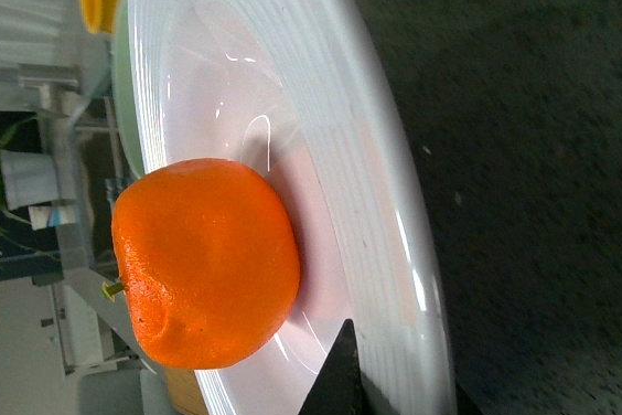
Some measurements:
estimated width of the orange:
55 millimeters
